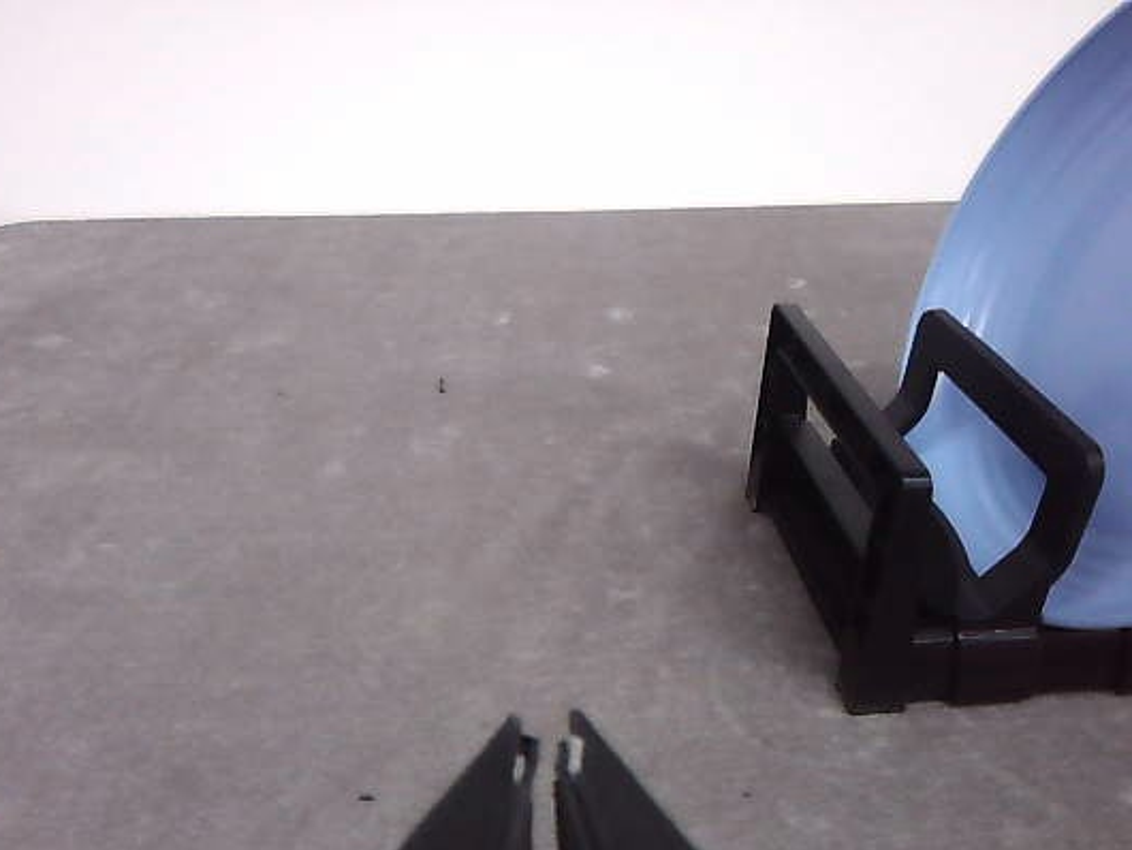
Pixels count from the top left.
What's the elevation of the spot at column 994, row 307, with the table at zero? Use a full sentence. Relative to the table, the height of the spot at column 994, row 307 is 2.7 inches.
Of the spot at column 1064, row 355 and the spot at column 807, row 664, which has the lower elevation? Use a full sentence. Of the spot at column 1064, row 355 and the spot at column 807, row 664, the spot at column 807, row 664 is lower.
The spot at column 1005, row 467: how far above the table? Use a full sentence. Relative to the table, the height of the spot at column 1005, row 467 is 1.5 inches.
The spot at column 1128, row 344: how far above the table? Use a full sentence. Measured up from the table, the spot at column 1128, row 344 is at 3.0 inches.
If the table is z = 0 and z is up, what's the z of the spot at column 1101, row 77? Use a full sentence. The spot at column 1101, row 77 is 5.7 inches above the table.
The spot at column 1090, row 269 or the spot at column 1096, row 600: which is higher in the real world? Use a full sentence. The one that's higher is the spot at column 1090, row 269.
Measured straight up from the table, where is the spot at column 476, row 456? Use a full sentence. Measured up from the table, the spot at column 476, row 456 is at 0.0 inches.
